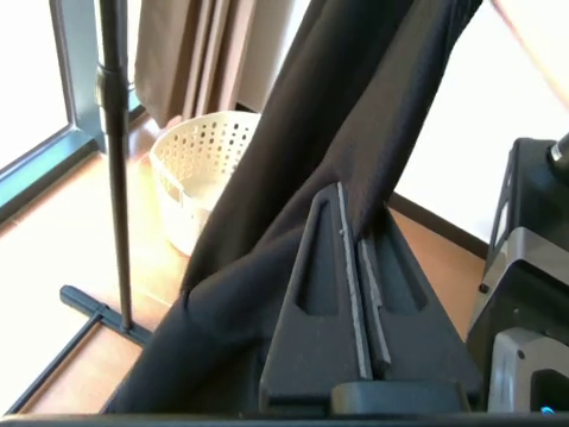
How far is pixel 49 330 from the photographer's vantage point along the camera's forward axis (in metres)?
1.036

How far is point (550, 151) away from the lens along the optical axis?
504 millimetres

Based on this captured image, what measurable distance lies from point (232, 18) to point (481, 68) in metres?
0.780

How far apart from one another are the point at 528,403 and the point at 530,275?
5.53 inches

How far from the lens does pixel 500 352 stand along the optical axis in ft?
1.105

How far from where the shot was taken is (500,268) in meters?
0.406

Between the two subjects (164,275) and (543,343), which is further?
(164,275)

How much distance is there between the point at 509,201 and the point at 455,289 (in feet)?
3.590

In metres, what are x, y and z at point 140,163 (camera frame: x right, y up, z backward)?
(-0.514, 0.181, -1.435)

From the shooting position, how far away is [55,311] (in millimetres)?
1066

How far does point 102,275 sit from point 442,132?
1188 mm

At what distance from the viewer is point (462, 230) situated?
154.6 centimetres

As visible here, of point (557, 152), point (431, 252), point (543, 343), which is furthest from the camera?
point (431, 252)

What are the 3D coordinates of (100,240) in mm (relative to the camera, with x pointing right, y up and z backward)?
(-555, -83, -1216)

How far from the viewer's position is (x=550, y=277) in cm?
38.4

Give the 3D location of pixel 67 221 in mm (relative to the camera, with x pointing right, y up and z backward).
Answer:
(-656, -25, -1223)

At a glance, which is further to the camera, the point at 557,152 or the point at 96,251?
the point at 96,251

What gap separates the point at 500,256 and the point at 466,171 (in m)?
1.065

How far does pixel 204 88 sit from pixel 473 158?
0.975m

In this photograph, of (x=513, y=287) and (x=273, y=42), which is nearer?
(x=513, y=287)

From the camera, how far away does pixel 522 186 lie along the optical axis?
18.62 inches

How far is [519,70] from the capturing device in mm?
1080

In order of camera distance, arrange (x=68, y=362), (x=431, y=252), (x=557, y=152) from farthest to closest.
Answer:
1. (x=431, y=252)
2. (x=68, y=362)
3. (x=557, y=152)
